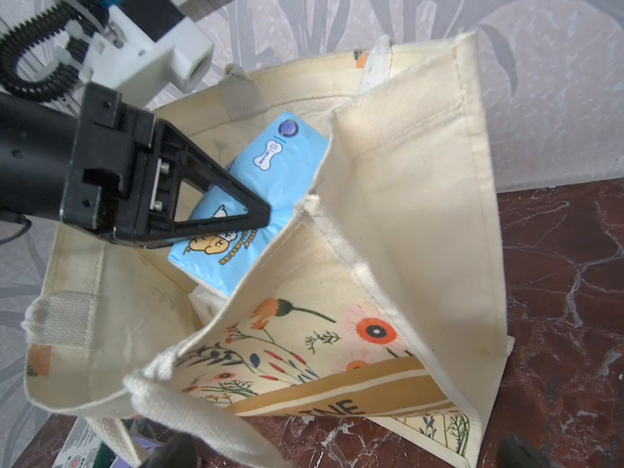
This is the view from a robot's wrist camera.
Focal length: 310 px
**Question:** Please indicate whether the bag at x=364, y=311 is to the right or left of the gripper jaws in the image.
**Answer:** right

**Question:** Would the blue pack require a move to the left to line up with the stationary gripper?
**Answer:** No

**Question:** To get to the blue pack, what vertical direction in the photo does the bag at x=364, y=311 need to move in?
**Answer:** up

